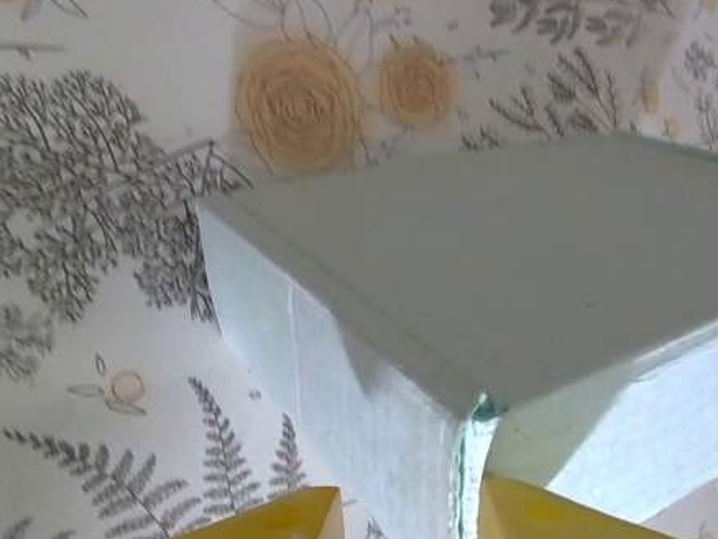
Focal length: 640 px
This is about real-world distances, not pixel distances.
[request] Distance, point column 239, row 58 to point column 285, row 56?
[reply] I'd say 1.4 centimetres.
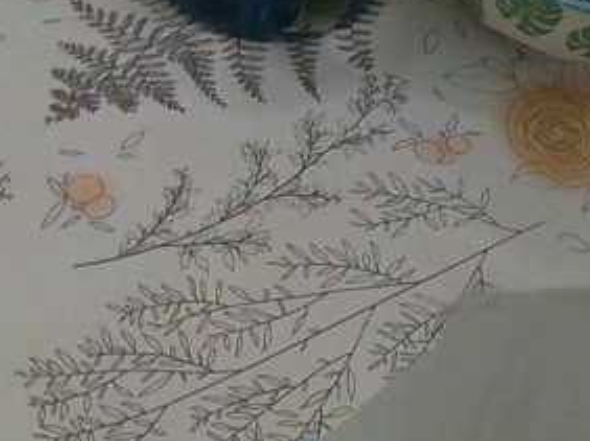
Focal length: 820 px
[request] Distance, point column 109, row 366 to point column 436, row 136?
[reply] I'd say 12.4 centimetres.
